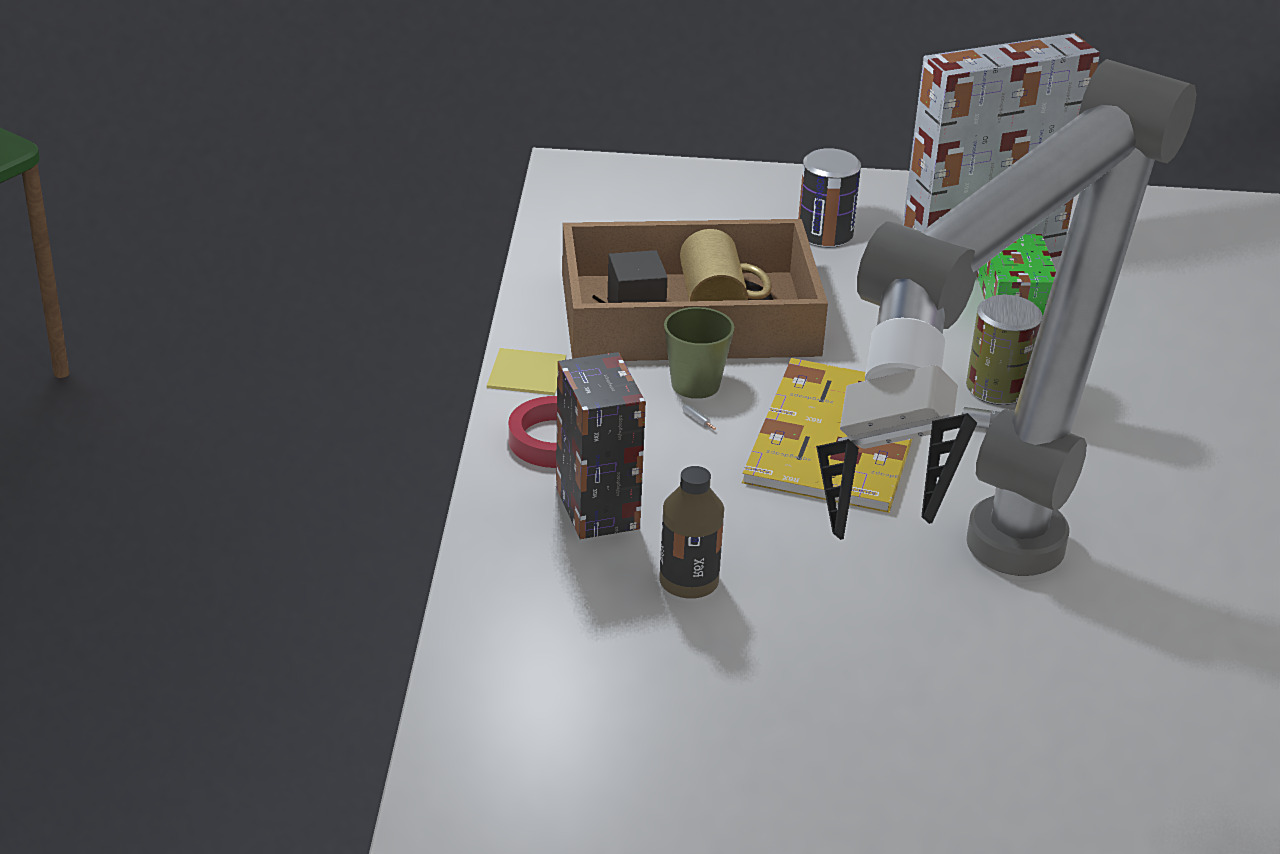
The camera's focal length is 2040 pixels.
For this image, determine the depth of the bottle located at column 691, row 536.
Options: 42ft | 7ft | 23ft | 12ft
7ft
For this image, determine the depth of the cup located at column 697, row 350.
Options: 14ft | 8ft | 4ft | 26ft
8ft
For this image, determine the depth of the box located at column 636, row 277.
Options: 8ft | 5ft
8ft
